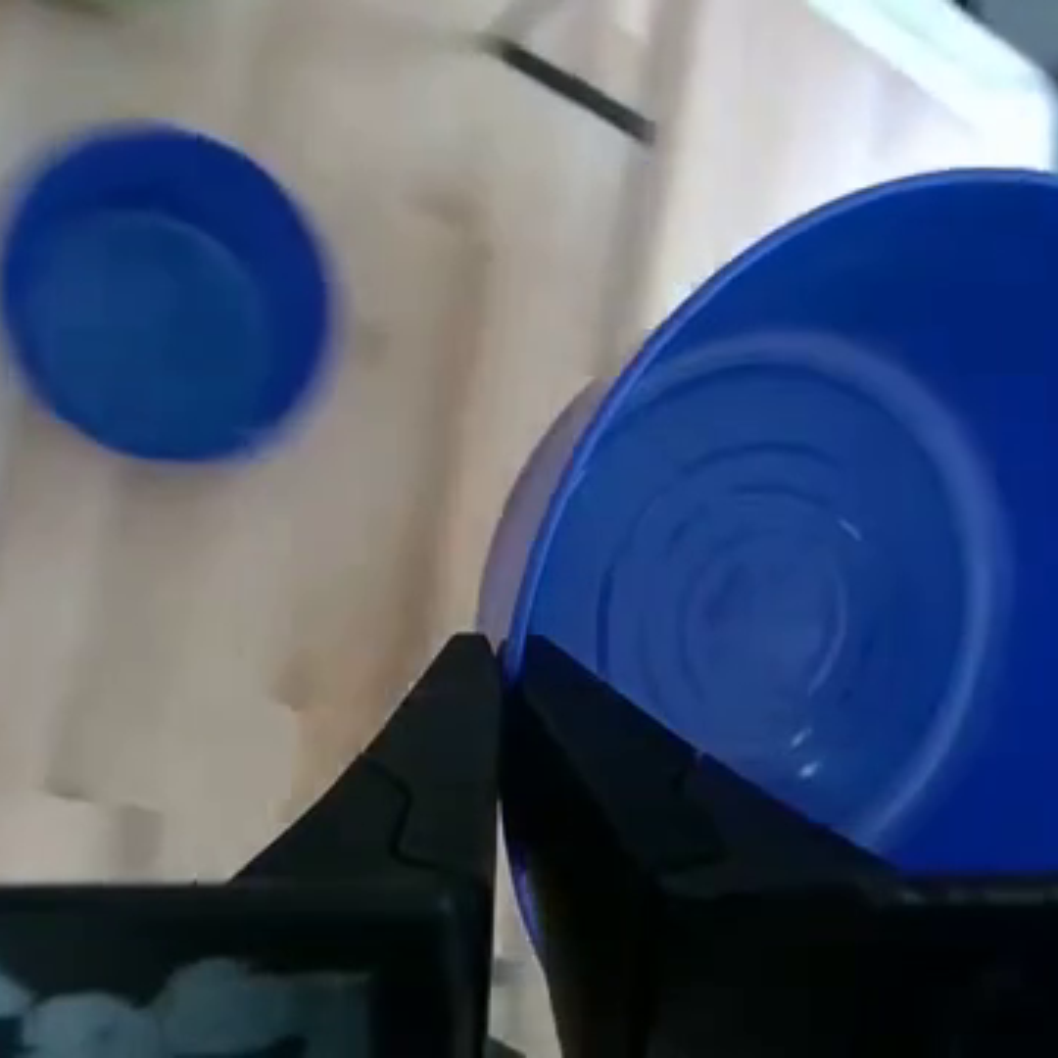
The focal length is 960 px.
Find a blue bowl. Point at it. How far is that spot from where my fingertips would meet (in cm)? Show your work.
Where the fingertips would meet: pixel (520, 693), depth ≈ 10.9 cm
Blue bowl: pixel (160, 277), depth ≈ 36.7 cm
Ahead = object depth - fingertip depth = 36.7 - 10.9 = 25.8 cm
Right of the fingertips ≈ -11.4 cm
Down from the fingertips ≈ -11.6 cm
Distance = √(ahead² + right² + down²) = √(25.8² + (-11.4)² + (-11.6)²) = 30.5 cm
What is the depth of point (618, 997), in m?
0.068
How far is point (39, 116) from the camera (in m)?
0.353
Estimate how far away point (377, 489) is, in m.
0.404
